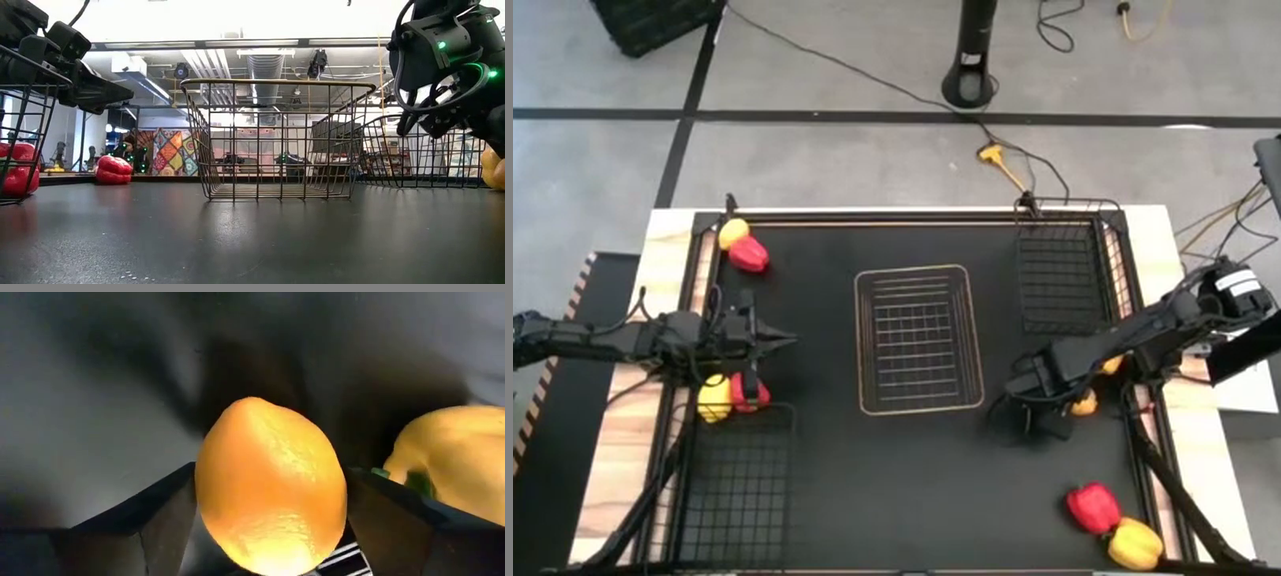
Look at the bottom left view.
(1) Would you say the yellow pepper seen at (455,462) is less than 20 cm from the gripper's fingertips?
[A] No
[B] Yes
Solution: [B] Yes
